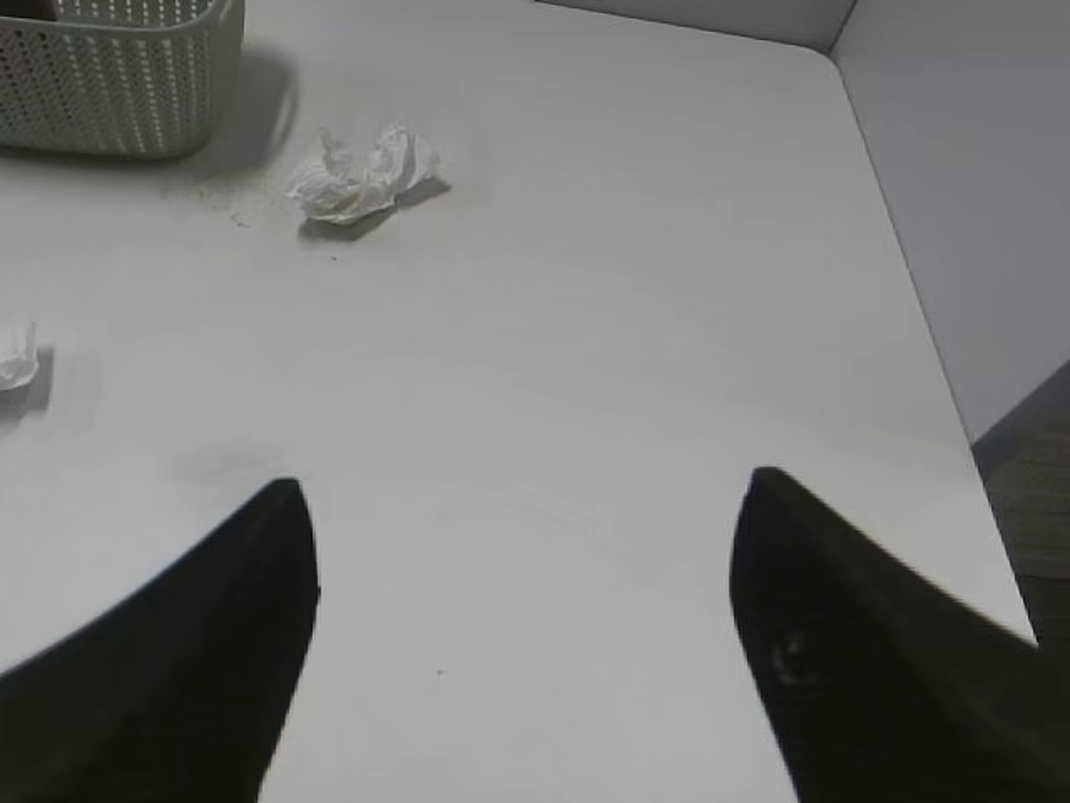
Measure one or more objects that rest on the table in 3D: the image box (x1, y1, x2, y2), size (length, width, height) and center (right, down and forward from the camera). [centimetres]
1. crumpled white tissue: [286, 124, 440, 226]; [9.5, 3.9, 3.8]; [-9.8, -12.9, 47.1] cm

